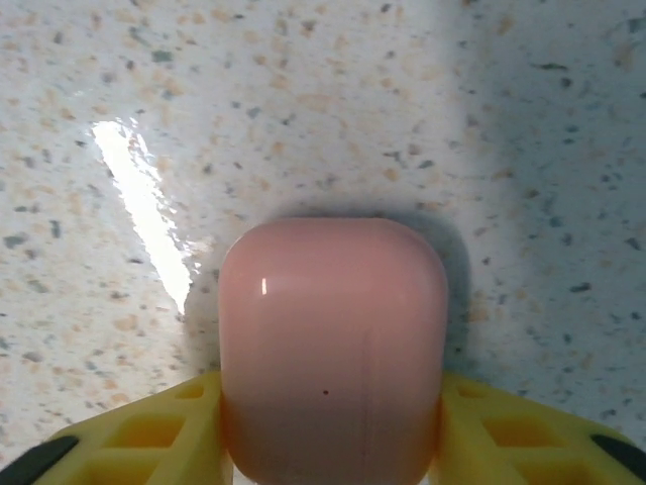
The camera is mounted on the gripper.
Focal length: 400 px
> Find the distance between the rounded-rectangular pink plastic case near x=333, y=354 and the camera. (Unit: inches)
2.8
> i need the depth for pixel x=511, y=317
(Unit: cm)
9.1
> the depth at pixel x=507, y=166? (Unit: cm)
8.2
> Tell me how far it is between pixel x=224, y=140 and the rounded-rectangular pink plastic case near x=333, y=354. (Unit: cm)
4.8
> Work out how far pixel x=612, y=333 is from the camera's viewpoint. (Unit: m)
0.092
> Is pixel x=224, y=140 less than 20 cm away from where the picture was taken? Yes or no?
Yes.
